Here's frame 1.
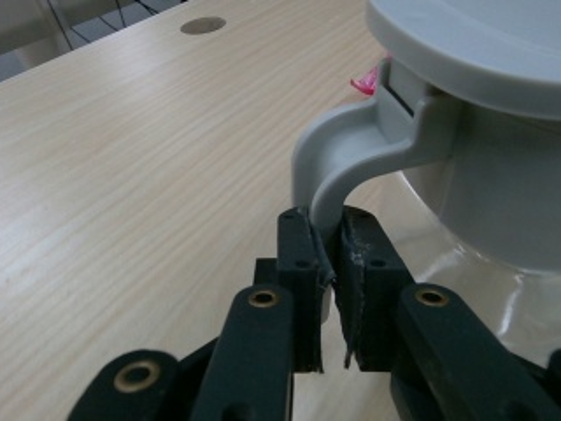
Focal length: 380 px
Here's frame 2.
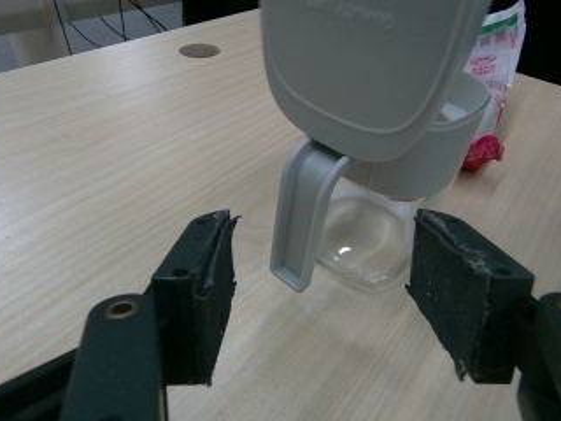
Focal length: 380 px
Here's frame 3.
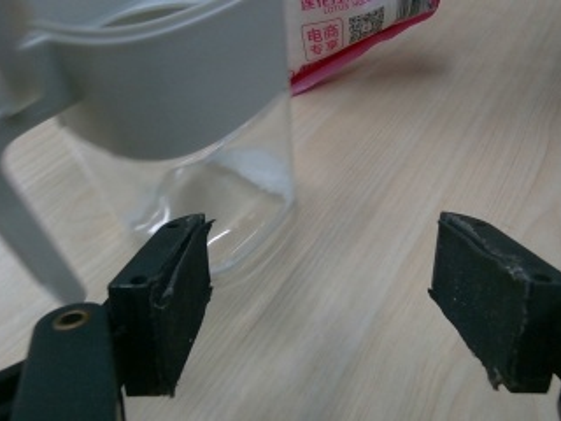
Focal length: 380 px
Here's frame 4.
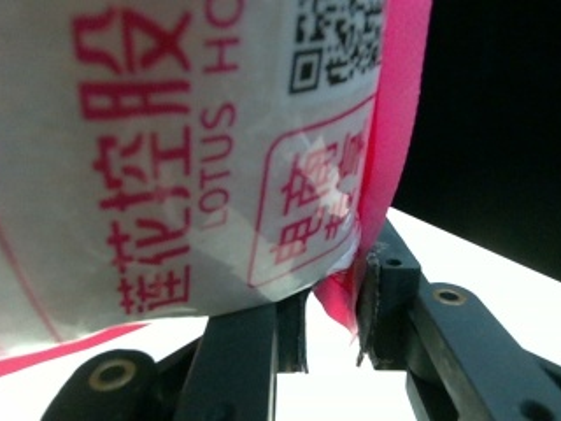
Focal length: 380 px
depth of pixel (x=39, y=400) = 17.0 cm.
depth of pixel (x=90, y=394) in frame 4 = 5.4 cm.
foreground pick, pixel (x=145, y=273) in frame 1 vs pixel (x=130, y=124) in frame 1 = Pixel (x=145, y=273) in frame 1.
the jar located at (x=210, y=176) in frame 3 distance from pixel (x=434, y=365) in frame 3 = 13.9 cm.
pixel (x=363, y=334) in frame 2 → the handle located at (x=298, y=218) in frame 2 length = 7.6 cm.
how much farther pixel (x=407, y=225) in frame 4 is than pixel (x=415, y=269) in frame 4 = 21.1 cm.
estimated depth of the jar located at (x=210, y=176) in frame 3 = 20.7 cm.
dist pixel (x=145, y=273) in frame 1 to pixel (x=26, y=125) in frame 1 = 19.2 cm.
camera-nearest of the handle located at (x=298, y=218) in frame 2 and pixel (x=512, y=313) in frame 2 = Pixel (x=512, y=313) in frame 2.
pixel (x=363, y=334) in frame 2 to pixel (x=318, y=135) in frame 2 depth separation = 4.6 cm.
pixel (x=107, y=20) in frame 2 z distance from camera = 161.1 cm.
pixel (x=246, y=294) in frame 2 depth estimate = 20.9 cm.
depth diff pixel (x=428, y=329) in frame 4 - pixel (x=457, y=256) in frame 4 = -18.7 cm.
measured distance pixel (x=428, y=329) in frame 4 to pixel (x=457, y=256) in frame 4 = 20.9 cm.
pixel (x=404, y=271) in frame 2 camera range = 22.5 cm.
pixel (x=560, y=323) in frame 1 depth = 14.6 cm.
